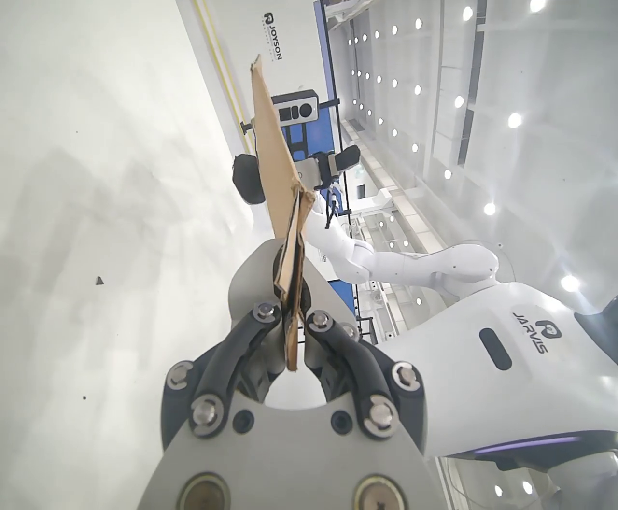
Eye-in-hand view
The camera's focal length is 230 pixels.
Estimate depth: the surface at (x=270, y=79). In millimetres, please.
Roughly 2433 millimetres from the viewpoint.

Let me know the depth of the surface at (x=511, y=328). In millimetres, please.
It's about 338 millimetres away.

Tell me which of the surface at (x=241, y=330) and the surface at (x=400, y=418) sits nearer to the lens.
Looks like the surface at (x=400, y=418).

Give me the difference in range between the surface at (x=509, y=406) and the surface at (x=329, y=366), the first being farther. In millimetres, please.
215 millimetres behind.

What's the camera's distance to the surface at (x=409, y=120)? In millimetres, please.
About 5698 millimetres.

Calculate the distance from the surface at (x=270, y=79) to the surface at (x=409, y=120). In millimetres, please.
Around 4813 millimetres, point to point.

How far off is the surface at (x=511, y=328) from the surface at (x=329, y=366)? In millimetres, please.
Roughly 416 millimetres.

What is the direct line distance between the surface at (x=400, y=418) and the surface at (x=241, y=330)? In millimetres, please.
Somewhere around 56 millimetres.

